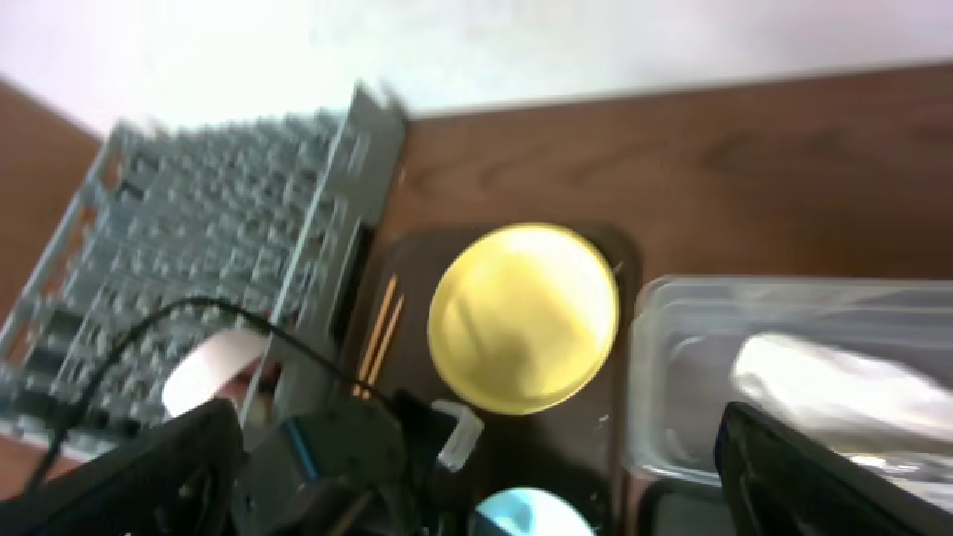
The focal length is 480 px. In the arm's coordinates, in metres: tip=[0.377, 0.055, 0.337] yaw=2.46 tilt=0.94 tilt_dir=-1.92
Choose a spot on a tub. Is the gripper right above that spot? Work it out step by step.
Tub: at (670, 371)
Where the gripper would land: (646, 481)
Error right in the image: about 0.031 m
Error up in the image: about 0.086 m
Image right, in the arm's axes = (cos(yaw), sin(yaw)) = (cos(2.46), sin(2.46)) = (-0.777, 0.630)
Image up, in the arm's axes = (-sin(yaw), cos(yaw)) = (-0.630, -0.777)
Move = error right * image right + error up * image up = 0.031 * (-0.777, 0.630) + 0.086 * (-0.630, -0.777) = (-0.078, -0.047) m
Goal = tip + move = (0.377, 0.055) + (-0.078, -0.047) = (0.299, 0.008) m
Length of the move = sqrt((-0.078)^2 + (-0.047)^2) = 0.091 m
Lined up (within 0.02 m)? 0.091 >= 0.02, so no
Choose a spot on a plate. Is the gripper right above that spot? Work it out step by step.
Plate: at (520, 316)
Where the gripper would land: (646, 481)
Error right in the image: about -0.100 m
Error up in the image: about 0.150 m
Image right, in the arm's axes = (cos(yaw), sin(yaw)) = (cos(2.46), sin(2.46)) = (-0.777, 0.630)
Image up, in the arm's axes = (-sin(yaw), cos(yaw)) = (-0.630, -0.777)
Move = error right * image right + error up * image up = -0.100 * (-0.777, 0.630) + 0.150 * (-0.630, -0.777) = (-0.017, -0.180) m
Goal = tip + move = (0.377, 0.055) + (-0.017, -0.180) = (0.360, -0.125) m
Length of the move = sqrt((-0.017)^2 + (-0.180)^2) = 0.181 m
Lined up (within 0.02 m)? 0.181 >= 0.02, so no
